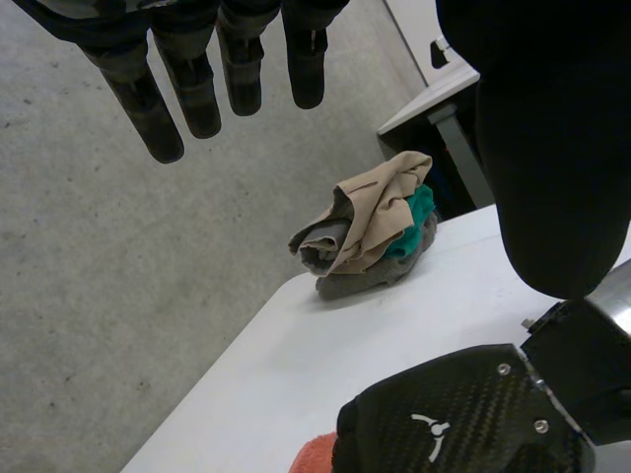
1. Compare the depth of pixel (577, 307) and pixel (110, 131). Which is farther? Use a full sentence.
Of the two, pixel (577, 307) and pixel (110, 131), the farther is pixel (110, 131).
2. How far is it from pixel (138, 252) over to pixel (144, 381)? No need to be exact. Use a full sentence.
The vector from pixel (138, 252) to pixel (144, 381) has a length of 24 cm.
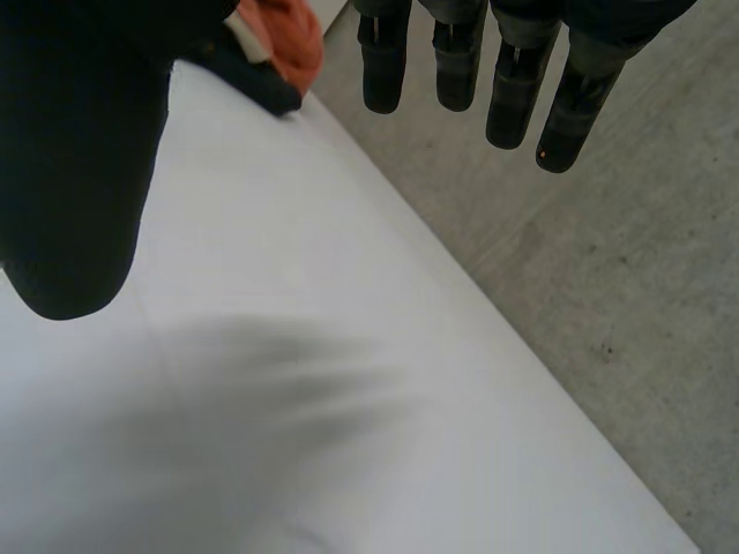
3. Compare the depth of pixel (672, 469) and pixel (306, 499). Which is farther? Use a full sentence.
Of the two, pixel (672, 469) and pixel (306, 499), the farther is pixel (672, 469).
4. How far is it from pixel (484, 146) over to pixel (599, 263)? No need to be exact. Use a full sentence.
The vector from pixel (484, 146) to pixel (599, 263) has a length of 25 cm.
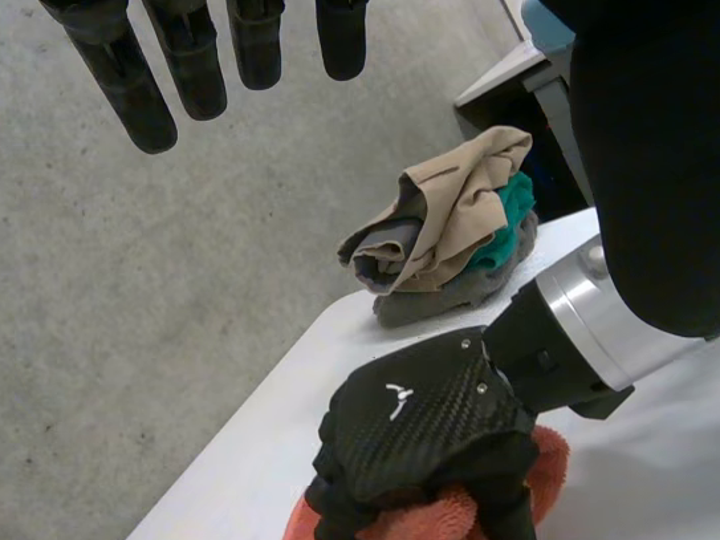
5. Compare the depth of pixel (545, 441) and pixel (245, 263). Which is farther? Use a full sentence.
Of the two, pixel (545, 441) and pixel (245, 263), the farther is pixel (245, 263).
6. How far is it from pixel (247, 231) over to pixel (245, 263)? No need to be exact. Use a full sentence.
The vector from pixel (247, 231) to pixel (245, 263) has a length of 6 cm.
